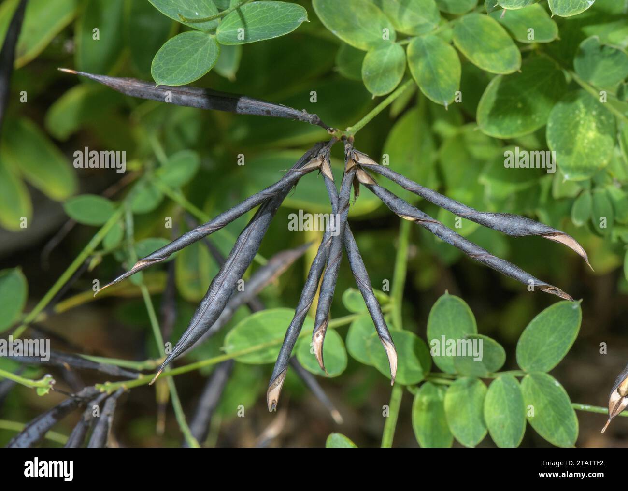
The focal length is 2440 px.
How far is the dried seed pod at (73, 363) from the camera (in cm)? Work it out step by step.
Endpoints: (8, 357), (138, 376)
True size ~ 3.0 cm
Apparent size = sqrt((138 - 8)**2 + (376 - 357)**2) = 131 px
Depth = focal length * true size / apparent size = 2440 * 3.0 / 131 = 55.9 cm
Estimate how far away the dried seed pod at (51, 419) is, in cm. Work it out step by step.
Endpoints: (13, 447), (93, 387)
True size ~ 2.2 cm
Apparent size = sqrt((93 - 13)**2 + (447 - 387)**2) = 100 px
Depth = focal length * true size / apparent size = 2440 * 2.2 / 100 = 53.7 cm
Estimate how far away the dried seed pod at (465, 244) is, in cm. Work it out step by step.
Endpoints: (366, 185), (566, 299)
True size ~ 4.7 cm
Apparent size = sqrt((566 - 366)**2 + (299 - 185)**2) = 230 px
Depth = focal length * true size / apparent size = 2440 * 4.7 / 230 = 49.9 cm
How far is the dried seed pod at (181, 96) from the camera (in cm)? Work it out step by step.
Endpoints: (63, 72), (320, 118)
True size ~ 5.6 cm
Apparent size = sqrt((320 - 63)**2 + (118 - 72)**2) = 261 px
Depth = focal length * true size / apparent size = 2440 * 5.6 / 261 = 52.4 cm
